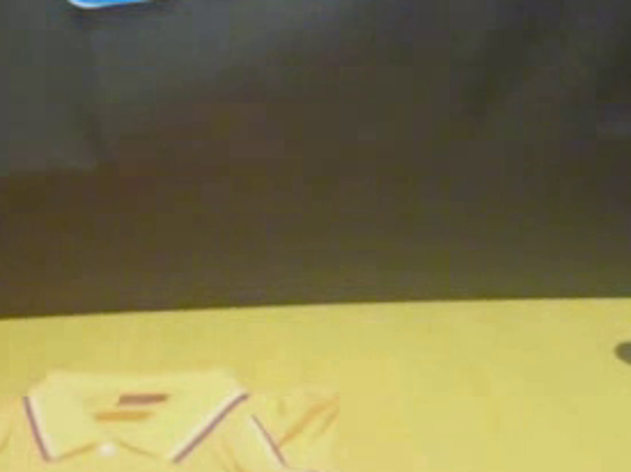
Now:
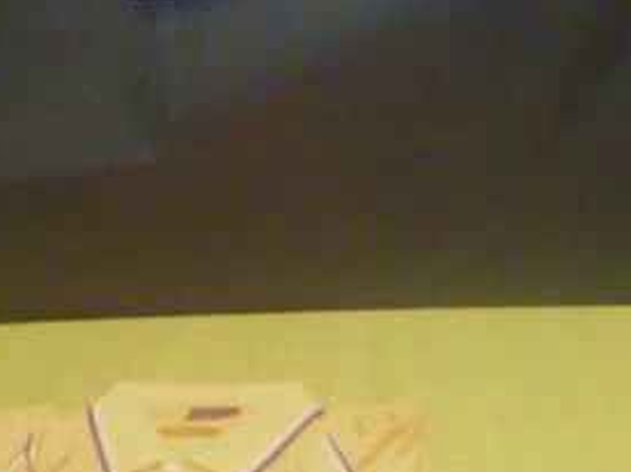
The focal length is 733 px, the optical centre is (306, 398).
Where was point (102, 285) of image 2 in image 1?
[33, 284]
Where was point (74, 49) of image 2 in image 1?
[13, 57]
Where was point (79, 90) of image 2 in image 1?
[17, 96]
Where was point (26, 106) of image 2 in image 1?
out of view
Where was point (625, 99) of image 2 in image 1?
[531, 105]
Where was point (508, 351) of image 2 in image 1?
[420, 341]
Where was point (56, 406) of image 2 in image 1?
out of view
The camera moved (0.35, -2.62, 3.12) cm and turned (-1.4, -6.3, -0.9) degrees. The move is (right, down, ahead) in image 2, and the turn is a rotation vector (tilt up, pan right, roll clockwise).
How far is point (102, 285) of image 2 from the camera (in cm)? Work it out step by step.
In image 1: (33, 284)
Lens distortion: too large to triangulate
Depth: about 67.4 cm
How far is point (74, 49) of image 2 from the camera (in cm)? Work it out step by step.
In image 1: (13, 57)
Lens distortion: too large to triangulate
Depth: about 54.8 cm
